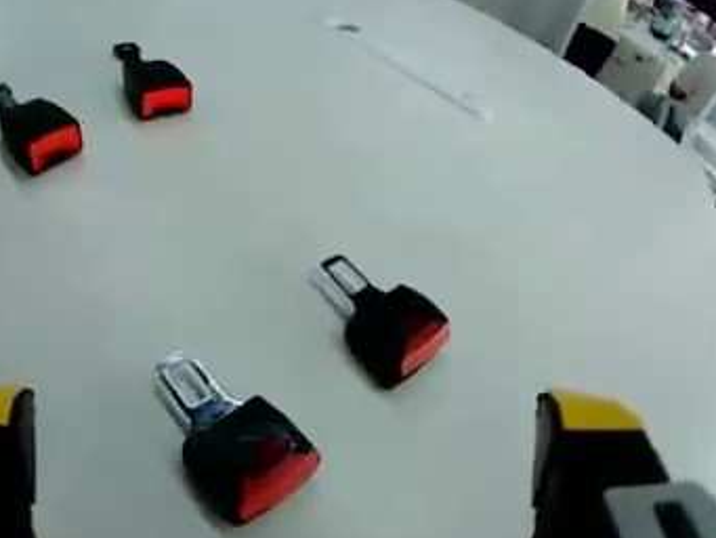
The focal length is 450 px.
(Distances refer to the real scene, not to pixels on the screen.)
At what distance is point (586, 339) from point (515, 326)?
79 mm

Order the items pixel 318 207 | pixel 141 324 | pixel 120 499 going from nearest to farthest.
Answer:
pixel 120 499 → pixel 141 324 → pixel 318 207

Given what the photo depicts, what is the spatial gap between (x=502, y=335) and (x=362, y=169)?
0.183m

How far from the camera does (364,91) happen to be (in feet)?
1.565

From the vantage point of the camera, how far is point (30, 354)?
187mm

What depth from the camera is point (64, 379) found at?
0.188m

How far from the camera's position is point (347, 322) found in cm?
27.4

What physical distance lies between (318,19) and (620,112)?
70.4cm

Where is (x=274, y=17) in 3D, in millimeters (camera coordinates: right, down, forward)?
(-110, -359, 557)

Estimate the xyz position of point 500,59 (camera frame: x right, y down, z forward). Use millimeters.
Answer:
(286, -375, 742)

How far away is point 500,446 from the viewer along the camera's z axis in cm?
25.3

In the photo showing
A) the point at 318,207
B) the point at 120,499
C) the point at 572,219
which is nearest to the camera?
the point at 120,499

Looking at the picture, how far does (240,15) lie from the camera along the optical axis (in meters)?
0.535

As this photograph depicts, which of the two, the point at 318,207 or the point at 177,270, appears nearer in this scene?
the point at 177,270

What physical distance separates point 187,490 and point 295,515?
0.172 ft

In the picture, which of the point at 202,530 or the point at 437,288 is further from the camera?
the point at 437,288

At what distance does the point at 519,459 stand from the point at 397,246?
0.576 ft

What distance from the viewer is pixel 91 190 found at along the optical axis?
267mm

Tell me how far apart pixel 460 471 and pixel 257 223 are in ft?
0.687

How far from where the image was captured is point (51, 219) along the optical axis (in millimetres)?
241

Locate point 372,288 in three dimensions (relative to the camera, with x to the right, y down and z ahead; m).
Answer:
(0.010, 0.013, 0.282)

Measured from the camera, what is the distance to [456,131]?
48.1 centimetres

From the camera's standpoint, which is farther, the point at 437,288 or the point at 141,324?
the point at 437,288
